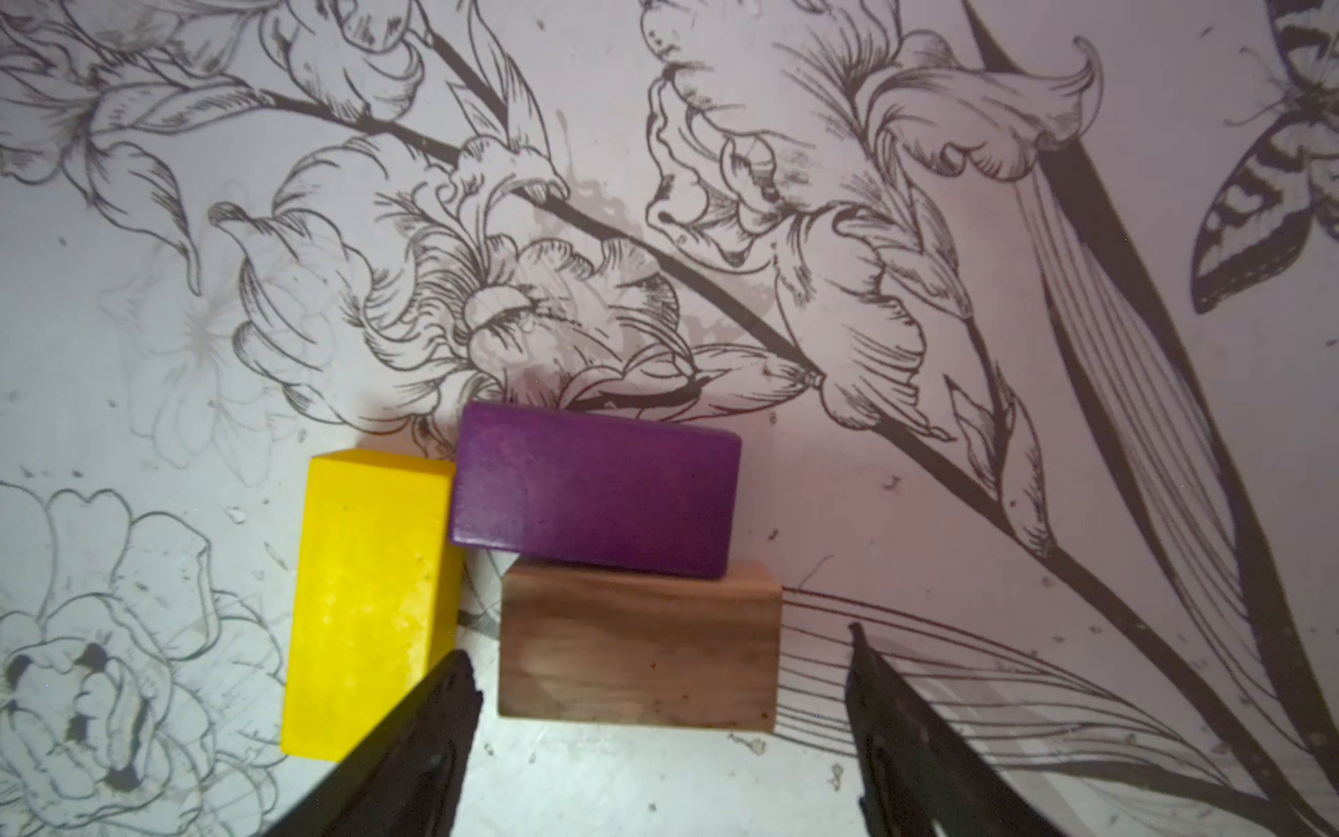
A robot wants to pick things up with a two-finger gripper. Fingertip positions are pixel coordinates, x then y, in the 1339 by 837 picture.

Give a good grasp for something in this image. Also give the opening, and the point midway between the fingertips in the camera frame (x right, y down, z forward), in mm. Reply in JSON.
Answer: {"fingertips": [[525, 346], [550, 750]], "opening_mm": 89, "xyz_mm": [-28, 31, 111]}

